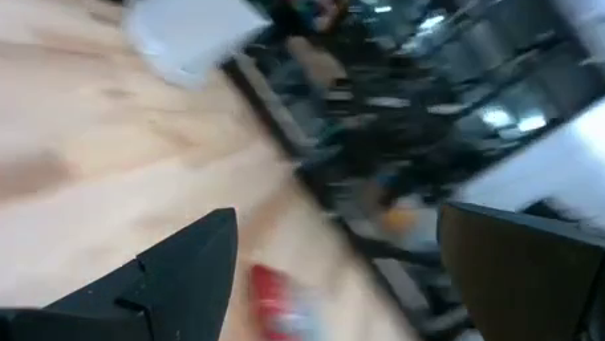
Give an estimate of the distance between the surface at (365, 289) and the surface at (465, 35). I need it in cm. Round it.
327
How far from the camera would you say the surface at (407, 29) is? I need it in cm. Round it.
353
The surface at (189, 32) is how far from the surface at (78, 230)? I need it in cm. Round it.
31
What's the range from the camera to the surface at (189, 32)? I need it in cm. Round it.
55
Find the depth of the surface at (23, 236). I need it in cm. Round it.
30
